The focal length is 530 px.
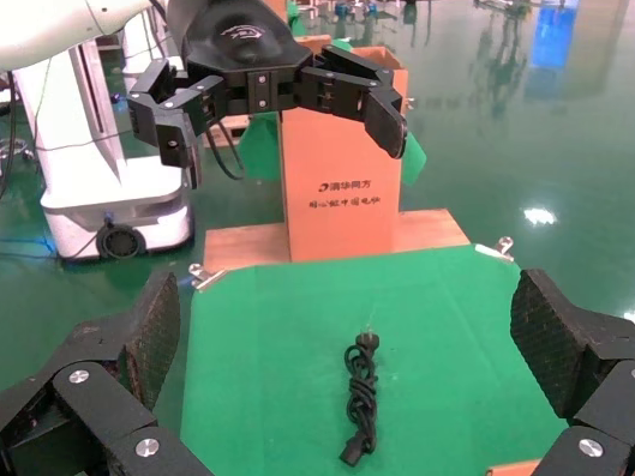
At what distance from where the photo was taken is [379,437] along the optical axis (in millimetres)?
652

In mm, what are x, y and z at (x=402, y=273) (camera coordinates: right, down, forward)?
(155, 67, 959)

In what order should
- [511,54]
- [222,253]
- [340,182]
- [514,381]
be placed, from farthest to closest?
[511,54], [222,253], [340,182], [514,381]

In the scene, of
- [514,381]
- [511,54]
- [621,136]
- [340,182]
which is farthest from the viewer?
[511,54]

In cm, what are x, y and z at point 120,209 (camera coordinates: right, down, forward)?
(-73.6, -10.6, 195.7)

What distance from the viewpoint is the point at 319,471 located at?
2.004ft

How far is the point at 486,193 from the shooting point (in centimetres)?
211.1

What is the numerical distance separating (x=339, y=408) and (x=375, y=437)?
0.221ft

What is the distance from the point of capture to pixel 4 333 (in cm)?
174.7

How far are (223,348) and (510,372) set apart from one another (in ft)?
1.39

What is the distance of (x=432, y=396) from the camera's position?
2.318ft

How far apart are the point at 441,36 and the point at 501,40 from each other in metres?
0.47

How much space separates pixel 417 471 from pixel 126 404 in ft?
1.95

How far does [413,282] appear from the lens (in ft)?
3.06

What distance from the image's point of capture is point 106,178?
1.97 m

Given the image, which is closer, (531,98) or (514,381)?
(514,381)

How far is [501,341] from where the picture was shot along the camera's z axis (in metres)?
0.80

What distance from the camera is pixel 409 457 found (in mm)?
626

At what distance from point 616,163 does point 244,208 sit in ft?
5.37

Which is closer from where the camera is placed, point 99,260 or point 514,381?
point 514,381

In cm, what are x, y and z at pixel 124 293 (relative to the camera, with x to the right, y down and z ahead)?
(-71.5, 20.5, 192.1)

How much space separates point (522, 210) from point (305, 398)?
1544 mm
